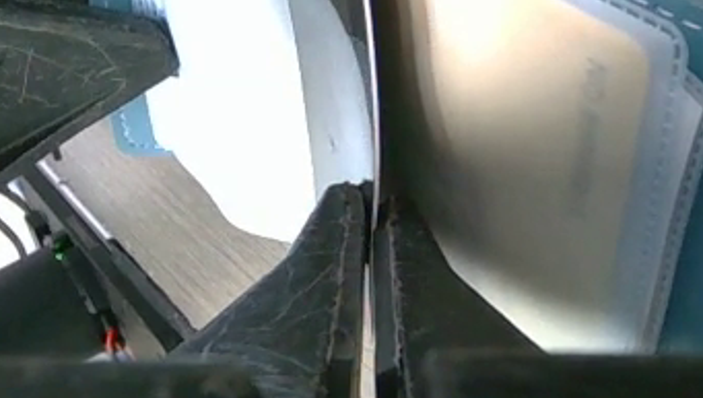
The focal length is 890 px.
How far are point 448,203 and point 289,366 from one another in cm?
6.6

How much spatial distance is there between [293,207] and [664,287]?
9.3cm

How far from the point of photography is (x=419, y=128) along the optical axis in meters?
0.14

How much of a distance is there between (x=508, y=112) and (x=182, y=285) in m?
0.25

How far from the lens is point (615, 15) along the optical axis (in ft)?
0.32

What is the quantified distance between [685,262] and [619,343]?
0.061 ft

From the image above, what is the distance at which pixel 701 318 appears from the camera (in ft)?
0.36

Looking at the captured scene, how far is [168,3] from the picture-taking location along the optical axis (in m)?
0.19

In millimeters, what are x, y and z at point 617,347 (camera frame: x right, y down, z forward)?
(36, 20, 123)

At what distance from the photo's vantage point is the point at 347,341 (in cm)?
9.0

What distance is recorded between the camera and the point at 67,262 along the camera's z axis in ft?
1.49

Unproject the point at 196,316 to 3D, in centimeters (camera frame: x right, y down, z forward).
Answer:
(-6.1, 4.6, 36.1)

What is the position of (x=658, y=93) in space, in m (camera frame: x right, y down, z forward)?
(0.034, -0.012, 0.097)

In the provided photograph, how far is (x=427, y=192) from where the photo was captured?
0.14 meters

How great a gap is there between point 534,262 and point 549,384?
0.318 feet

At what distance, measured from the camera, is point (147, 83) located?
7.80 inches

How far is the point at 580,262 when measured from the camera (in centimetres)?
12.1

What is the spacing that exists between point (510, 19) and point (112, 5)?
11.3 centimetres

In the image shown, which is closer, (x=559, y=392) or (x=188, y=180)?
(x=559, y=392)
